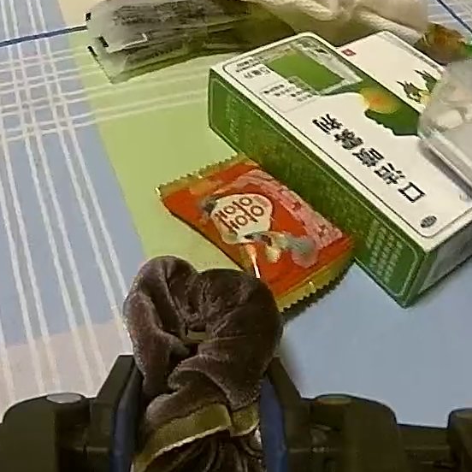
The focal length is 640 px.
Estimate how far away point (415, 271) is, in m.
0.198
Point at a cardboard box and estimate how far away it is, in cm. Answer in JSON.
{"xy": [330, 119], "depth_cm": 22.9}
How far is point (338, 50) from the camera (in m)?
0.266
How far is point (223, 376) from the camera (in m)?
0.140
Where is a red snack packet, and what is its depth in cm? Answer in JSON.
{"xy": [273, 234], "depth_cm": 21.0}
